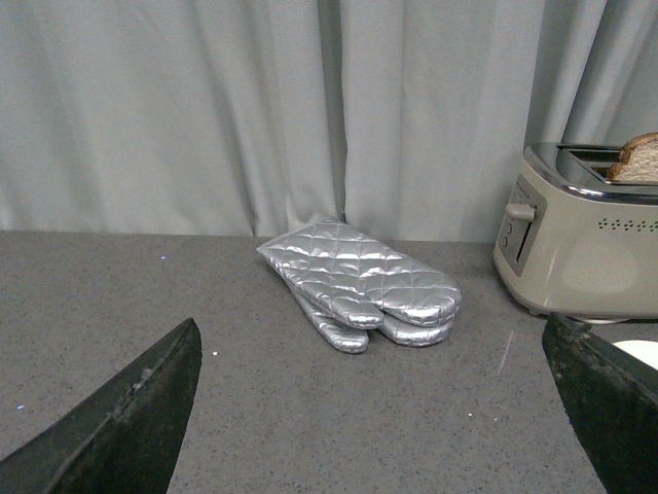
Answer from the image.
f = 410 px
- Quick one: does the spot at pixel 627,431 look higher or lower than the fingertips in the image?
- lower
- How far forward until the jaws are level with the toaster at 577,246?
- 32.2 cm
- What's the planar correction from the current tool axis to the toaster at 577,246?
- 27.1 cm right / 15.6 cm down
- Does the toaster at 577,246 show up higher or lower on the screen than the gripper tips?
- higher
